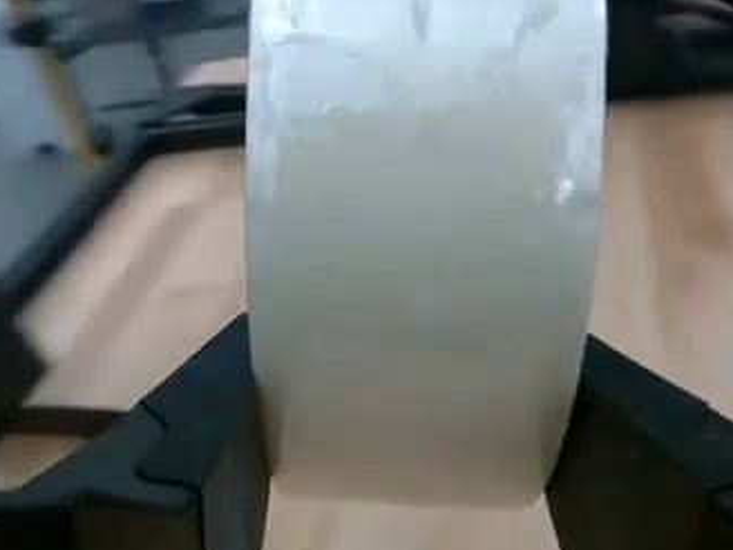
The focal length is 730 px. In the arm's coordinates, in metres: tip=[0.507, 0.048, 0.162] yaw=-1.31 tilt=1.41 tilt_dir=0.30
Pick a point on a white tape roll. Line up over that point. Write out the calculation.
White tape roll: at (430, 12)
Spot straight below the gripper: (416, 350)
Offset right in the image ≈ 0.011 m
Offset up in the image ≈ -0.008 m, ignoring height (the point only appears above the landing spot because of the viewpoint)
Image right, in the arm's axes = (cos(yaw), sin(yaw)) = (cos(-1.31), sin(-1.31)) = (0.258, -0.966)
Image up, in the arm's axes = (-sin(yaw), cos(yaw)) = (0.966, 0.258)
Move = offset right × image right + offset up × image up = 0.011 × (0.258, -0.966) + (-0.008) × (0.966, 0.258) = (-0.005, -0.013) m
Goal = tip + move = (0.507, 0.048) + (-0.005, -0.013) = (0.502, 0.035) m
Length of the move = √((-0.005)² + (-0.013)²) = 0.014 m
Already lined up (within 0.02 m)? 0.014 < 0.02, so yes
